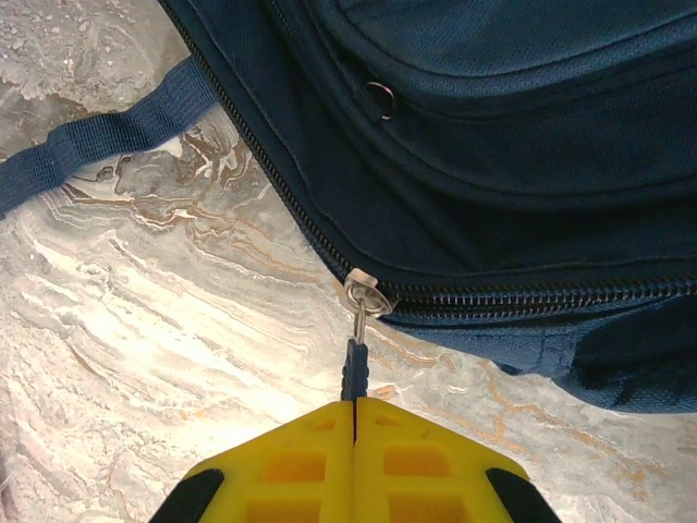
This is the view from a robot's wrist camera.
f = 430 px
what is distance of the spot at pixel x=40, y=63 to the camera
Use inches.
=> I'd estimate 8.3 inches.
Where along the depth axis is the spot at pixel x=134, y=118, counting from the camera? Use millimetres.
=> Approximately 191 millimetres.
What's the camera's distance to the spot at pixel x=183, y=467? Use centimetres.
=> Its depth is about 19.1 centimetres.
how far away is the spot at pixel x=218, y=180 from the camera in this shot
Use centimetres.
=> Looks like 19.0 centimetres.
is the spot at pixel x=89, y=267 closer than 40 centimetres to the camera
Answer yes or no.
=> yes
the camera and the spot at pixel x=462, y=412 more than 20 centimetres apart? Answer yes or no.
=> no
